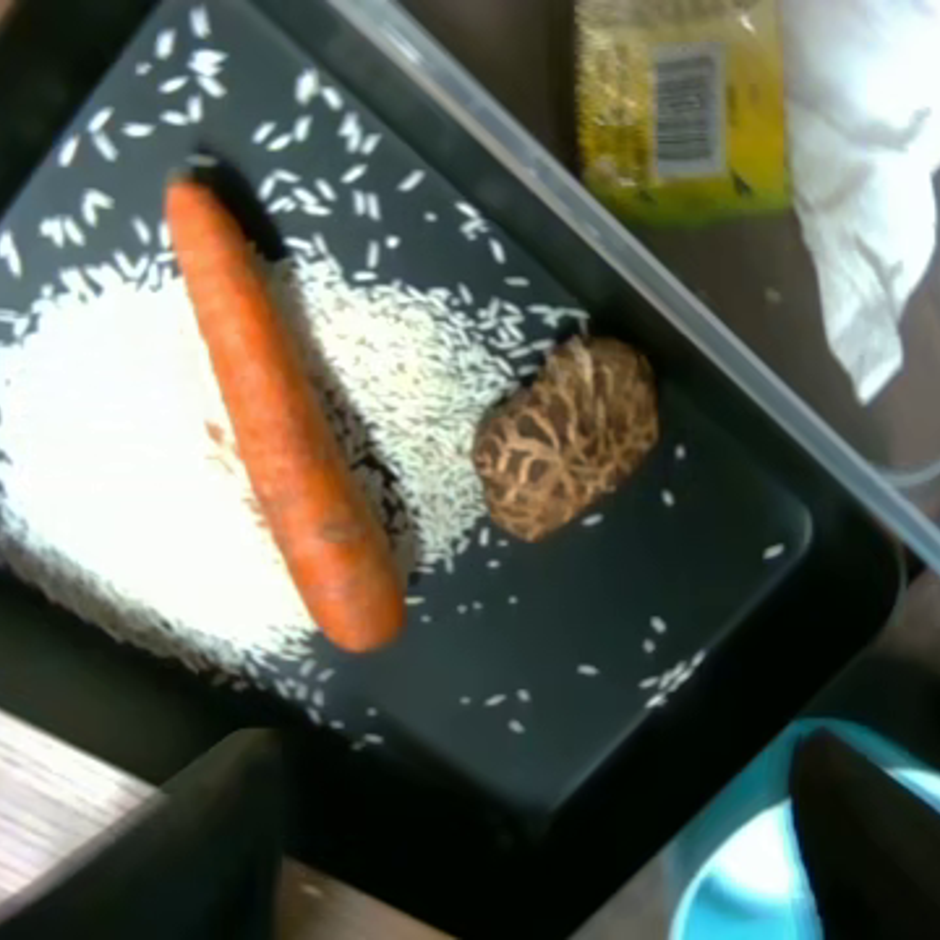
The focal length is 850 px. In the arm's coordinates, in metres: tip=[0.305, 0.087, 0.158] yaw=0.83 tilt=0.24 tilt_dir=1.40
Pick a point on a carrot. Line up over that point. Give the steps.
Carrot: at (327, 526)
Where the gripper would land: (422, 406)
Gap right in the picture ≈ -0.029 m
Gap up in the picture ≈ -0.025 m
Picture right, in the arm's axes = (cos(yaw), sin(yaw)) = (cos(0.83), sin(0.83)) = (0.675, 0.738)
Picture up, in the arm's axes = (-sin(yaw), cos(yaw)) = (-0.738, 0.675)
Move = gap right × picture right + gap up × picture up = -0.029 × (0.675, 0.738) + (-0.025) × (-0.738, 0.675) = (-0.001, -0.038) m
Goal = tip + move = (0.305, 0.087) + (-0.001, -0.038) = (0.304, 0.049) m
Distance to move = √((-0.001)² + (-0.038)²) = 0.038 m
Already lined up (within 0.02 m)? 0.038 ≥ 0.02, so no
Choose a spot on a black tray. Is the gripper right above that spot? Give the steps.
Black tray: at (489, 836)
Where the gripper would land: (422, 406)
Gap right in the picture ≈ 0.018 m
Gap up in the picture ≈ -0.162 m
Picture right, in the arm's axes = (cos(yaw), sin(yaw)) = (cos(0.83), sin(0.83)) = (0.675, 0.738)
Picture up, in the arm's axes = (-sin(yaw), cos(yaw)) = (-0.738, 0.675)
Move = gap right × picture right + gap up × picture up = 0.018 × (0.675, 0.738) + (-0.162) × (-0.738, 0.675) = (0.132, -0.096) m
Goal = tip + move = (0.305, 0.087) + (0.132, -0.096) = (0.437, -0.009) m
Distance to move = √(0.132² + (-0.096)²) = 0.163 m
Lined up (within 0.02 m)? 0.163 ≥ 0.02, so no
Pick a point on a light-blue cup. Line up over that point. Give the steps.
Light-blue cup: at (745, 902)
Where the gripper would land: (422, 406)
Gap right in the picture ≈ 0.121 m
Gap up in the picture ≈ -0.209 m
Picture right, in the arm's axes = (cos(yaw), sin(yaw)) = (cos(0.83), sin(0.83)) = (0.675, 0.738)
Picture up, in the arm's axes = (-sin(yaw), cos(yaw)) = (-0.738, 0.675)
Move = gap right × picture right + gap up × picture up = 0.121 × (0.675, 0.738) + (-0.209) × (-0.738, 0.675) = (0.236, -0.052) m
Goal = tip + move = (0.305, 0.087) + (0.236, -0.052) = (0.541, 0.035) m
Distance to move = √(0.236² + (-0.052)²) = 0.242 m
Already lined up (within 0.02 m)? 0.242 ≥ 0.02, so no
